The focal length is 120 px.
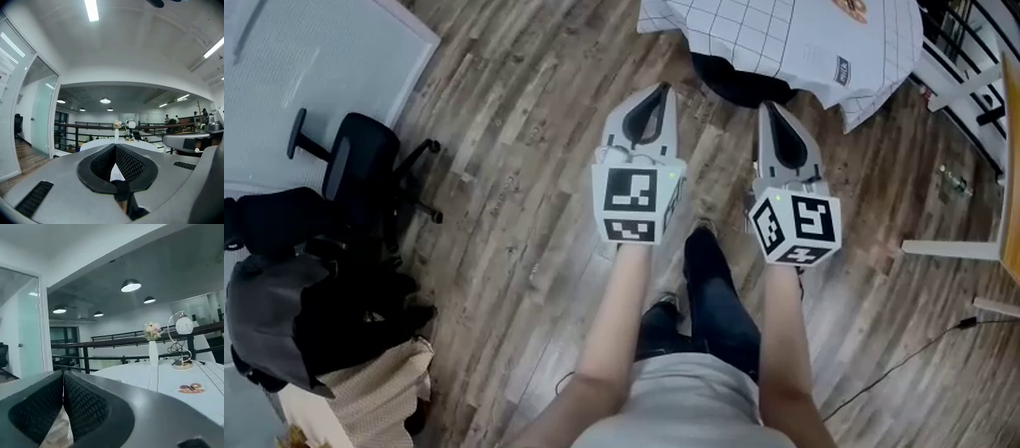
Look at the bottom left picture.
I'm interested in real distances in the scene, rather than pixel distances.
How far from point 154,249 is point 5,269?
3.632m

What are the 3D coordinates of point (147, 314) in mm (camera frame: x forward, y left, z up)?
(5620, -1591, 885)

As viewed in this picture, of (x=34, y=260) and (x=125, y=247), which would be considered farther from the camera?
(x=34, y=260)

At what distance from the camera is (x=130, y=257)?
3.157 meters

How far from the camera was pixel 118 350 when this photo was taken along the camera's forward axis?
239.41 inches

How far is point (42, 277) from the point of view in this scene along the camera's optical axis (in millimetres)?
1868

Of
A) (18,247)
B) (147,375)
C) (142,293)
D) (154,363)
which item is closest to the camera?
(147,375)

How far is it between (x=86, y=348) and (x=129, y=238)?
1.607 metres

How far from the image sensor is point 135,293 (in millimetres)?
5515

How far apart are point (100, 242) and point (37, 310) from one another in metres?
1.562

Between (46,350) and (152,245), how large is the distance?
3543 millimetres

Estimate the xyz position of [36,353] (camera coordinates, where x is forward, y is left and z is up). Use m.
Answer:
(1.912, 1.299, -0.354)

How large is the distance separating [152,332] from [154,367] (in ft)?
0.897

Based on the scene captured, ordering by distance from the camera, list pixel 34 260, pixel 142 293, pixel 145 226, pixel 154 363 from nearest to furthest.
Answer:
pixel 154 363 → pixel 145 226 → pixel 34 260 → pixel 142 293

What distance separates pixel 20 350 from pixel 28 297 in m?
1.218

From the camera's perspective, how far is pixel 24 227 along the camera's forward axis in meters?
1.298

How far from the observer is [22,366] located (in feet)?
7.196

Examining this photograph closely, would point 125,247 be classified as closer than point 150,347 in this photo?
No

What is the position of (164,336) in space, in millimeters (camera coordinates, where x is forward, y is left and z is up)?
(1351, -553, -18)

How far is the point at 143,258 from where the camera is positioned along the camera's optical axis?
10.818ft

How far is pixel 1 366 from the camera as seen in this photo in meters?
2.647

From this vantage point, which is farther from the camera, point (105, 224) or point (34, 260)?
point (34, 260)

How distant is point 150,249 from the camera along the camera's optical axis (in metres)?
2.957
